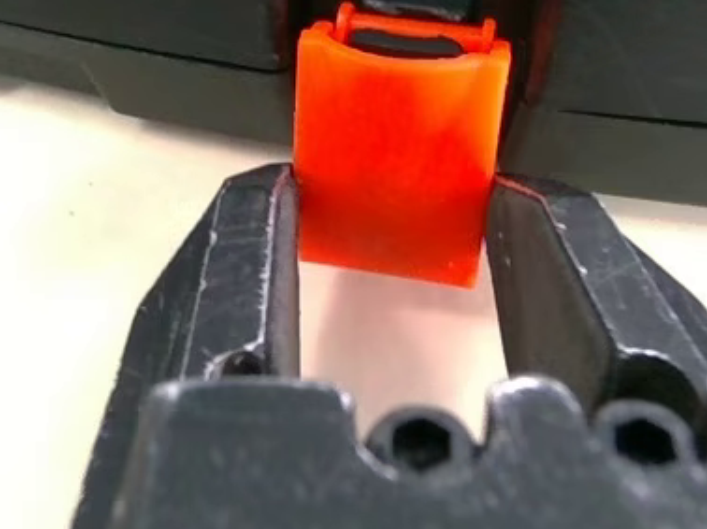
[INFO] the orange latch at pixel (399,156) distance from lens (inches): 4
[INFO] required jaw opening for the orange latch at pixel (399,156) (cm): 3
